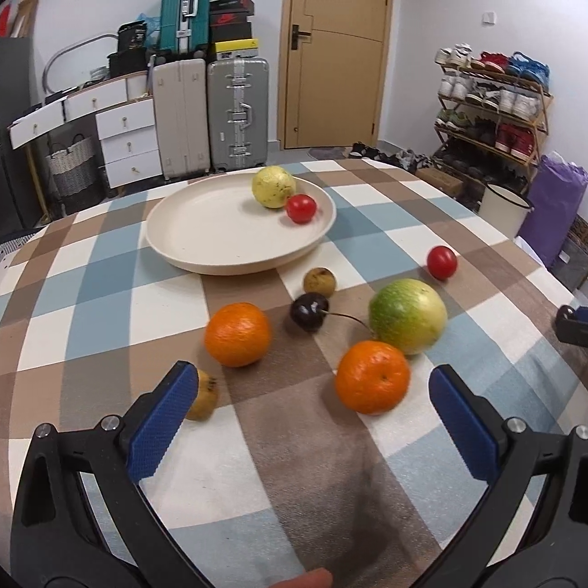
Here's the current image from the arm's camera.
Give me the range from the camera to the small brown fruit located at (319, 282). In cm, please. 23.9 centimetres
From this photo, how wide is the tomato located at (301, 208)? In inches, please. 1.6 inches
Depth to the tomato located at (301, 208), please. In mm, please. 333 millimetres
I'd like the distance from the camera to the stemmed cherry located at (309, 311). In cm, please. 21.8 centimetres
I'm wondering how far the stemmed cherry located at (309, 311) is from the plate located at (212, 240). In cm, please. 17.0 centimetres
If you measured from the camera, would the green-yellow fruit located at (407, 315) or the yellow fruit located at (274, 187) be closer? the green-yellow fruit
